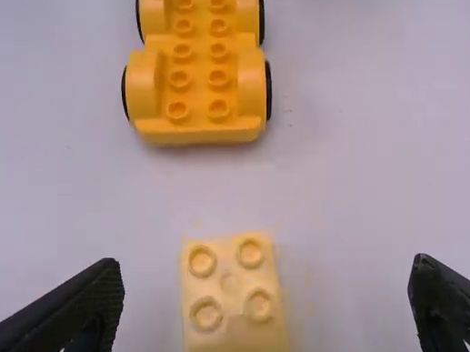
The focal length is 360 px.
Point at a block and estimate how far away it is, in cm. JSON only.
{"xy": [233, 301], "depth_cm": 11.1}
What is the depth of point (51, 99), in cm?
17.1
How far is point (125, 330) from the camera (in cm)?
12.4
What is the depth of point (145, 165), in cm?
15.6
